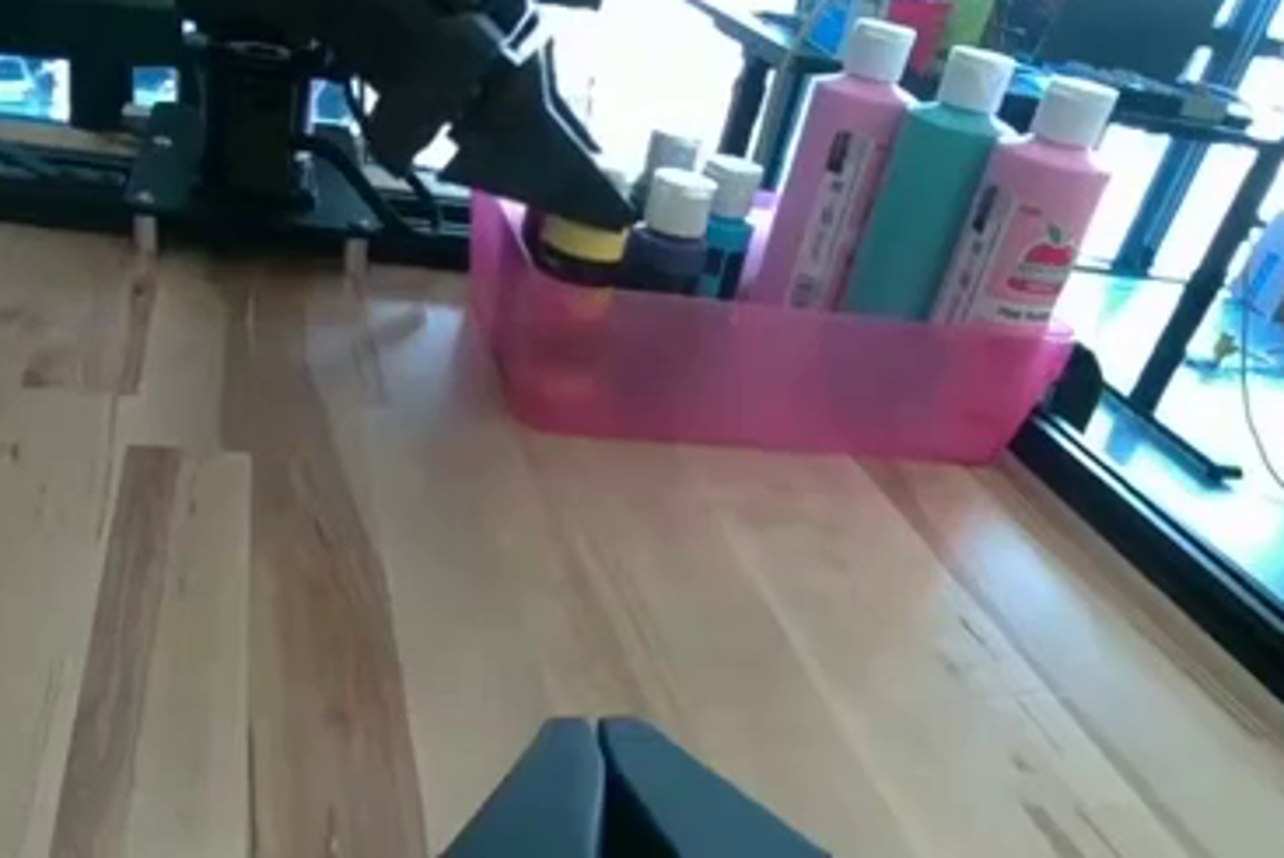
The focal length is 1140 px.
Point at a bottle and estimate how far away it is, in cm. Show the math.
Pixel: (946, 145)
Opposite edges: (885, 166), (969, 200)
Span in the image = sqrt((969 - 885)^2 + (200 - 166)^2) = 91 px
Physical span ≈ 4.0 cm
Distance from the camera = focal length * physical span / span in the image = 1140 * 4.0 / 91 = 50.1 cm
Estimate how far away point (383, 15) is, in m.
0.408
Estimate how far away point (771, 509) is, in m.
0.456
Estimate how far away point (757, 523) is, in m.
0.446
